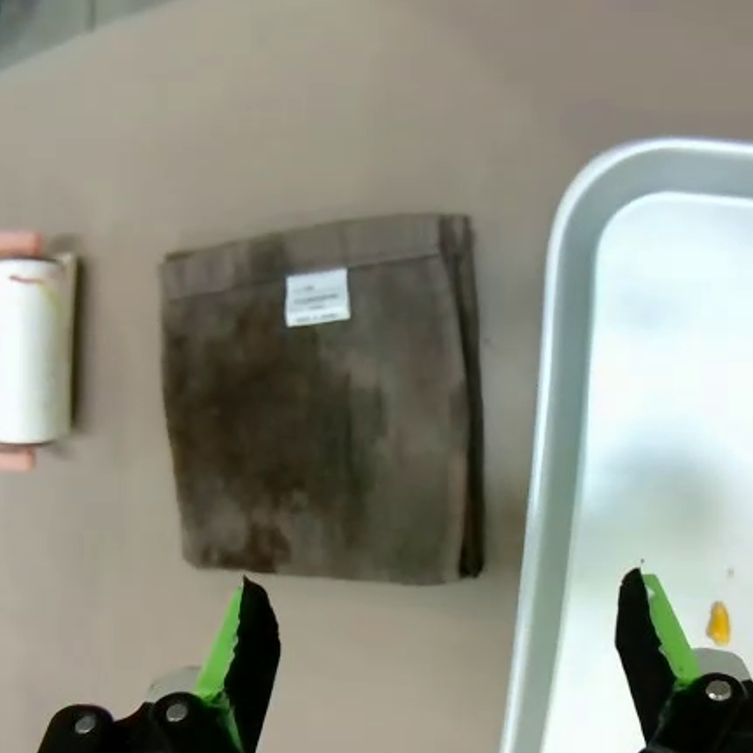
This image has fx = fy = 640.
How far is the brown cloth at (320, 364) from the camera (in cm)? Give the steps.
Actual size ≈ 16.2 cm
Edges: (314, 227), (330, 577)
Size in the image = √((330 − 314)² + (577 − 227)²) = 350 px
Distance = focal length × actual size / size in the image = 640 × 16.2 / 350 = 29.6 cm
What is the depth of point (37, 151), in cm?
36.0
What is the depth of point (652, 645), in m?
0.106
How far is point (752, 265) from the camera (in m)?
0.233
